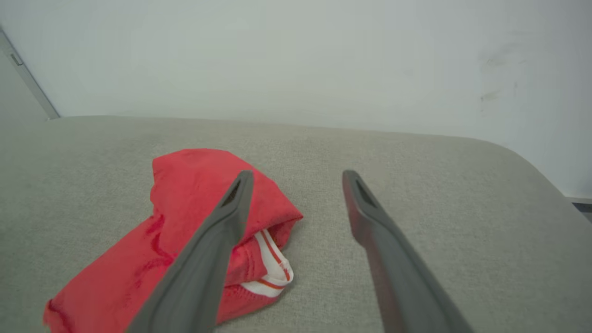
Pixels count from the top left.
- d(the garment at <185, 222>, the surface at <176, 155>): 7.9 centimeters.
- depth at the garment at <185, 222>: 19.3 centimeters.
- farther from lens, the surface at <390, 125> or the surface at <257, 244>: The surface at <390, 125>.
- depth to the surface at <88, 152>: 38.6 centimeters.
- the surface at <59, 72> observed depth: 69.8 centimeters.
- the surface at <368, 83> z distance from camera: 57.3 centimeters.
